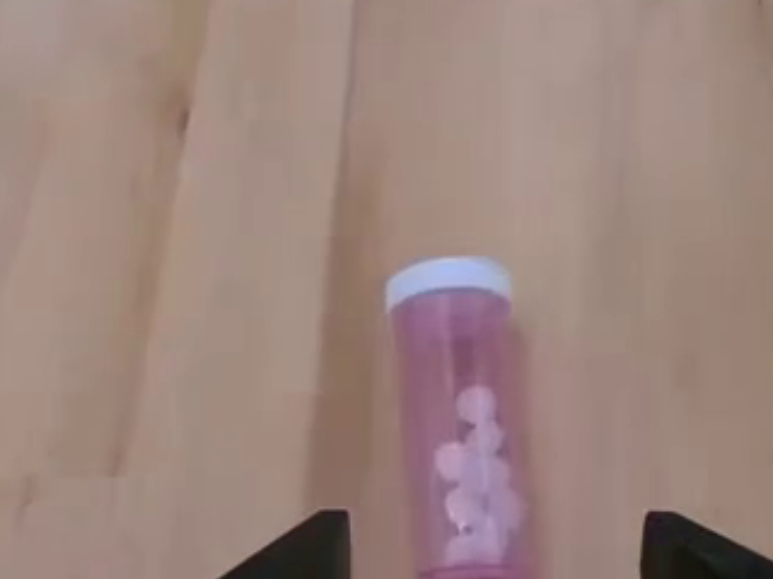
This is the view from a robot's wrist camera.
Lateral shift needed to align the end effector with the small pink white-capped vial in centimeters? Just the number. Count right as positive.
-0.6

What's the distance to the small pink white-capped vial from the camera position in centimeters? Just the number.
16.4

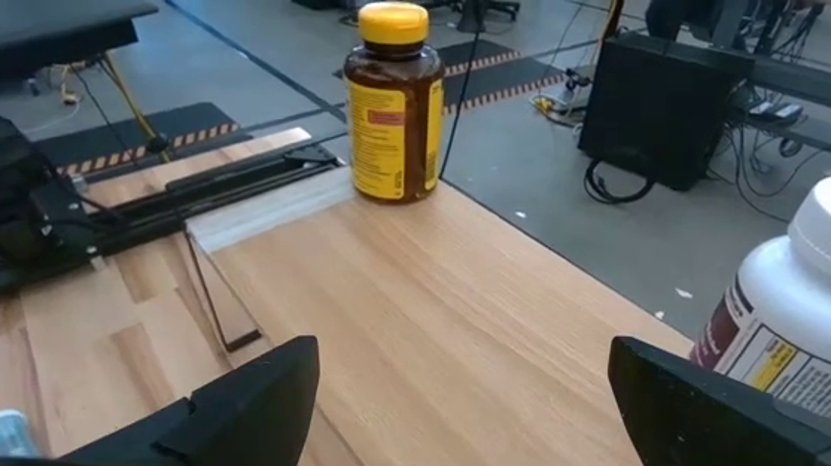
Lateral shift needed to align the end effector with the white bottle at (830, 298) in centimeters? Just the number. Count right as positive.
13.1

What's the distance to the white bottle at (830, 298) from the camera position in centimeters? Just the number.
16.7

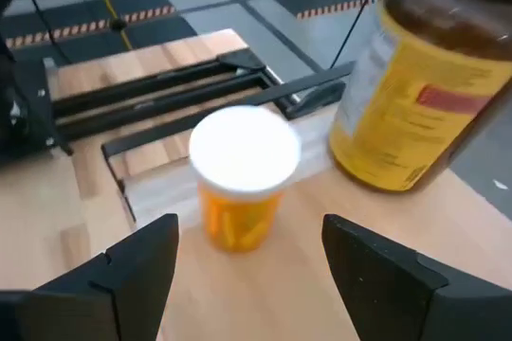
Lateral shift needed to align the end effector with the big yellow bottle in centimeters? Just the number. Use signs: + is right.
7.9

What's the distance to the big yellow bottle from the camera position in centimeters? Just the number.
12.9

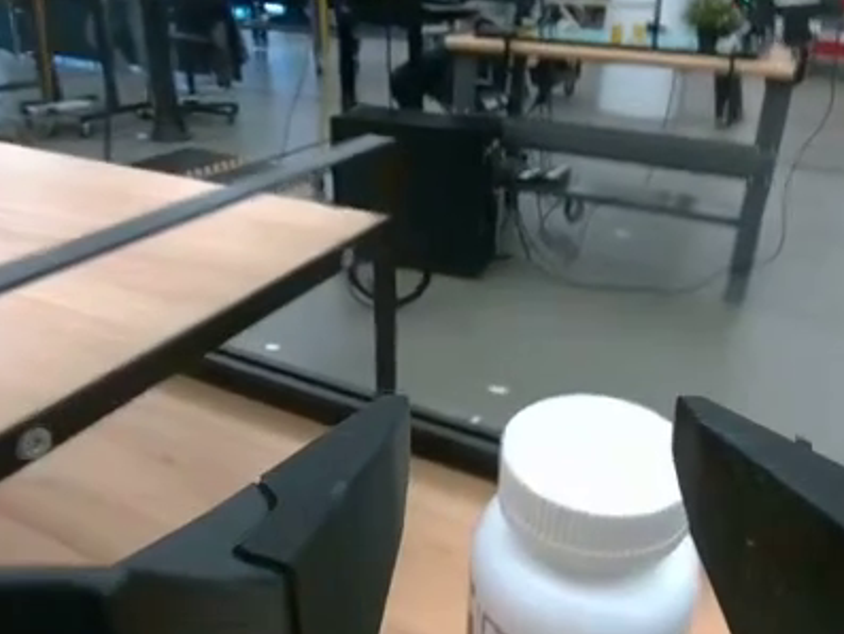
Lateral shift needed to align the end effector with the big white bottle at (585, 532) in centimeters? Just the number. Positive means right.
1.4

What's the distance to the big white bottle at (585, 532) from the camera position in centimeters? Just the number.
16.5

